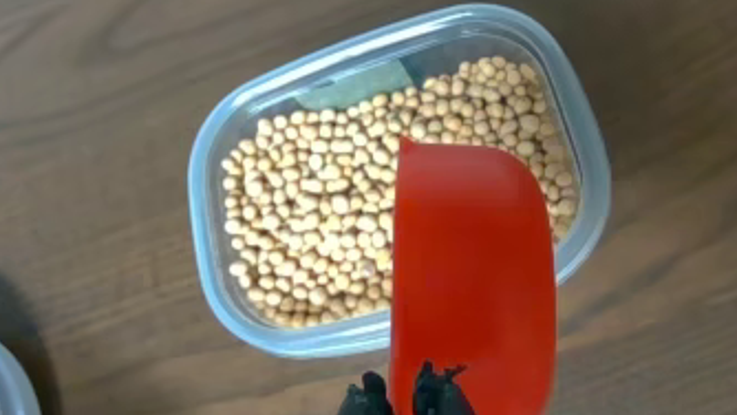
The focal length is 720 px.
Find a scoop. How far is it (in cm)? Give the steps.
Position in the image: (475, 281)
Edges: (394, 289), (555, 294)
Size in the image = sqrt((555 - 394)^2 + (294 - 289)^2) = 161 px
True size ≈ 2.7 cm
Depth = focal length * true size / size in the image = 720 * 2.7 / 161 = 12.1 cm
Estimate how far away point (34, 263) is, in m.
0.40
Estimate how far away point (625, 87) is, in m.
0.33
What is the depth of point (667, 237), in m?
0.30
